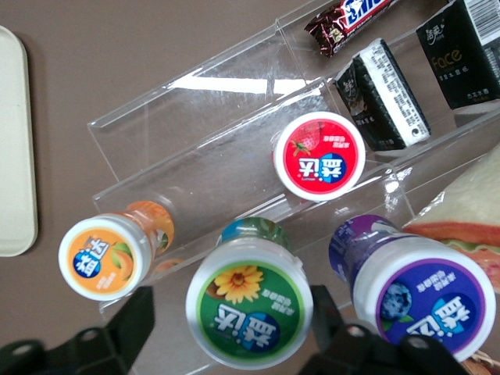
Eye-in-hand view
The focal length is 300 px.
The distance from the fingertips to the purple-lidded bottle at pixel 422,290 is 86 millimetres.
Compared with the fingertips, the orange-lidded bottle at pixel 105,256 sits off to the side by 83 millimetres left.
The separation between the fingertips and the red-lidded bottle at pixel 319,155 measures 92 millimetres.
Looking down the gripper's axis, the fingertips are behind the orange-lidded bottle at pixel 105,256 by 34 millimetres.
